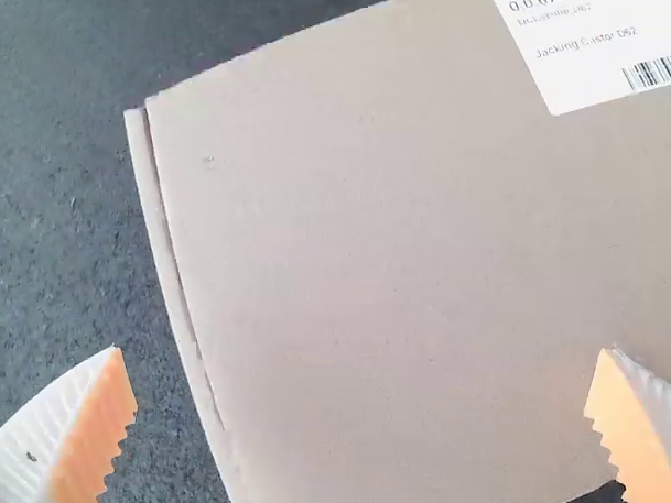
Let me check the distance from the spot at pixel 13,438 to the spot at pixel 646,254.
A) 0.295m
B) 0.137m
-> B
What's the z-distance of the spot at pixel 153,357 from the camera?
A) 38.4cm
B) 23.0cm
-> B
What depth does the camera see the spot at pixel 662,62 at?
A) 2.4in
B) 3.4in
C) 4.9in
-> C
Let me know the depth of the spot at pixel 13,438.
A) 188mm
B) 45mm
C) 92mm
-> C
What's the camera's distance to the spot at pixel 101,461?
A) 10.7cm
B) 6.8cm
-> A
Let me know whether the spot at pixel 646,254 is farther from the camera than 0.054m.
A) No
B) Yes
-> B
